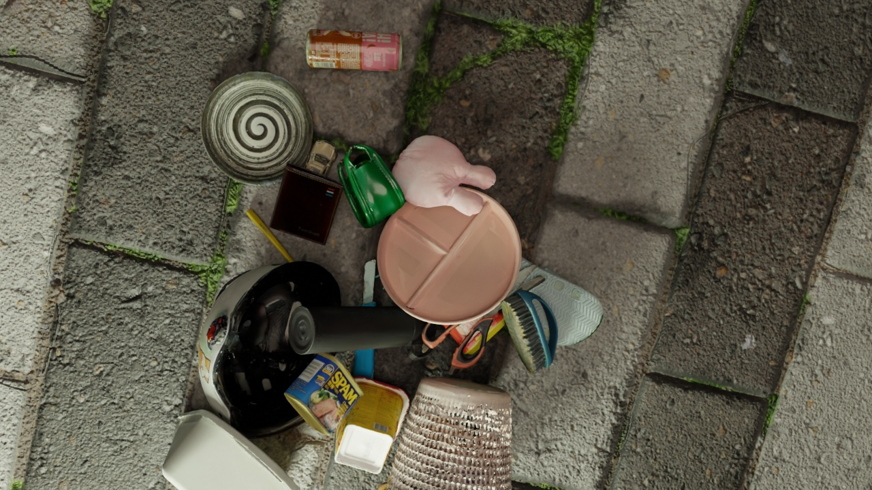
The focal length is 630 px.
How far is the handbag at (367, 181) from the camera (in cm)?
96.8
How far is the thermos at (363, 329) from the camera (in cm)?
95.2
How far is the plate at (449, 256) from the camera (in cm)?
99.7
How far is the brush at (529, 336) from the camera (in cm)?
96.3
